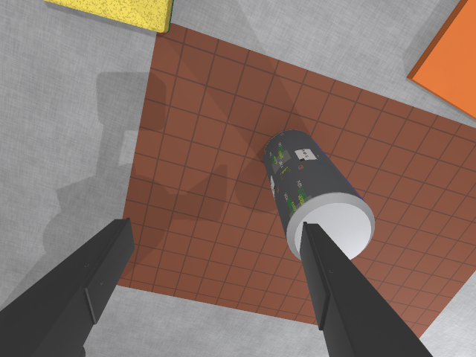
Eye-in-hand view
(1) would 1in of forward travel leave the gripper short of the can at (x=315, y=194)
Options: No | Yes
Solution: Yes
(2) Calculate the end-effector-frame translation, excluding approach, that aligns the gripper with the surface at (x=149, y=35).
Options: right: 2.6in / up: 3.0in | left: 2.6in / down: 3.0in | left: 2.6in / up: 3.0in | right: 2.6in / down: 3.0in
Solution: left: 2.6in / up: 3.0in
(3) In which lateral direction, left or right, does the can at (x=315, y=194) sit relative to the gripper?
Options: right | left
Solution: right
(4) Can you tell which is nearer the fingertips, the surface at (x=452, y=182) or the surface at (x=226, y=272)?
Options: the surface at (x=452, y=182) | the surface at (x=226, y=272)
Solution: the surface at (x=226, y=272)
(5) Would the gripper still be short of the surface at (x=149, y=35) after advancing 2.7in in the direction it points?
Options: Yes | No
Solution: Yes
